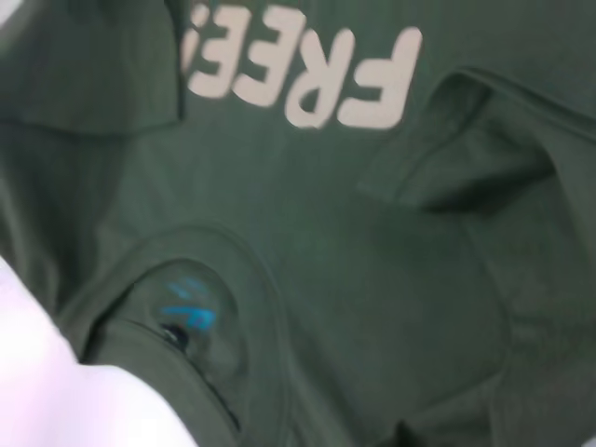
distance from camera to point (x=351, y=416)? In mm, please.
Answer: 239mm
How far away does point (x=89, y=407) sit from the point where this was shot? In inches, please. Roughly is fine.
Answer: 14in
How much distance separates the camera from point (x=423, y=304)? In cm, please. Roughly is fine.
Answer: 23cm
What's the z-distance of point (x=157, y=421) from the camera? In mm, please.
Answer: 311mm
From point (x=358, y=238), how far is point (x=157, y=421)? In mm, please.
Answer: 156mm
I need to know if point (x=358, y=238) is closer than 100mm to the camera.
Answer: no
